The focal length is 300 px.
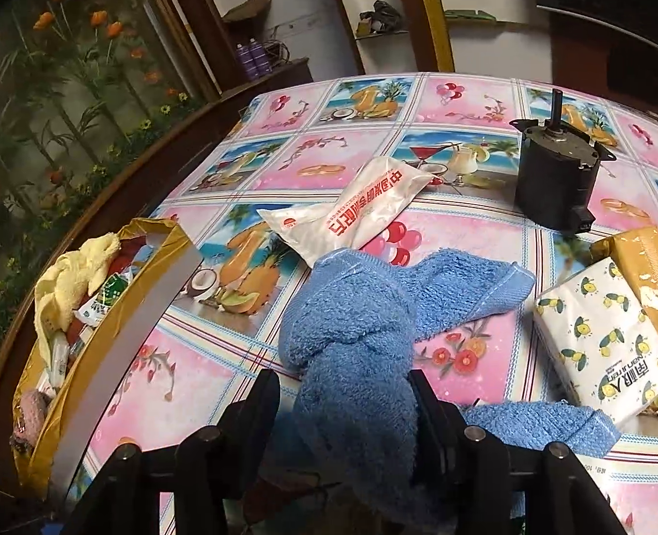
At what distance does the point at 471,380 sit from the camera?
12.1cm

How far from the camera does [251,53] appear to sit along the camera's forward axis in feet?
3.714

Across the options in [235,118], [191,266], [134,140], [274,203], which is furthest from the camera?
[235,118]

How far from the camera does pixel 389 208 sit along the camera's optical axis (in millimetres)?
200

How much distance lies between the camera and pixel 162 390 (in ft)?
0.568

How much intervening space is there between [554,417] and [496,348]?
5.1cm

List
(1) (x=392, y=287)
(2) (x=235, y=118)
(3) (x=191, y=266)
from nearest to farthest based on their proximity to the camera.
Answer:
(1) (x=392, y=287)
(3) (x=191, y=266)
(2) (x=235, y=118)

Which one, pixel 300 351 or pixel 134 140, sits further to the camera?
pixel 134 140

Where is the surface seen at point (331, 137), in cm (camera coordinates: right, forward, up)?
(0.1, 34.4, 16.0)

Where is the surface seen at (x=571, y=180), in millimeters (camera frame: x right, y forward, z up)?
(143, 130, 57)

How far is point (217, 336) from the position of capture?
18.9cm

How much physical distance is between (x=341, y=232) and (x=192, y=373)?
0.437ft

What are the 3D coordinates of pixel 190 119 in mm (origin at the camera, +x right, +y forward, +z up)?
(-588, 1064, 641)

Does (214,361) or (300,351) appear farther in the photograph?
(214,361)

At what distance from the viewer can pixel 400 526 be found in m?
0.087

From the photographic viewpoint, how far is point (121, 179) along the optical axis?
2.816ft

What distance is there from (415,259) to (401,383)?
100 millimetres

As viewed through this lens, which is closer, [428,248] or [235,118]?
[428,248]

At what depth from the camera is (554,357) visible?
0.333 feet

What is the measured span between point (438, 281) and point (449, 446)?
92 millimetres

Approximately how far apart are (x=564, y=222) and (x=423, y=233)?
0.332 feet

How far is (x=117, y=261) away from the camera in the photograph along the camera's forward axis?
27.8 cm

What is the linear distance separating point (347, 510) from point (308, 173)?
0.926 ft
